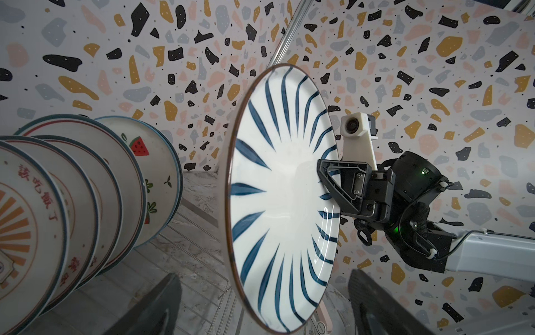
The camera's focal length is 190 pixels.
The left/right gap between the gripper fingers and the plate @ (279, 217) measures 1.5 centimetres right.
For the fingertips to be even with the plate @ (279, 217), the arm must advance 6.7 centimetres.
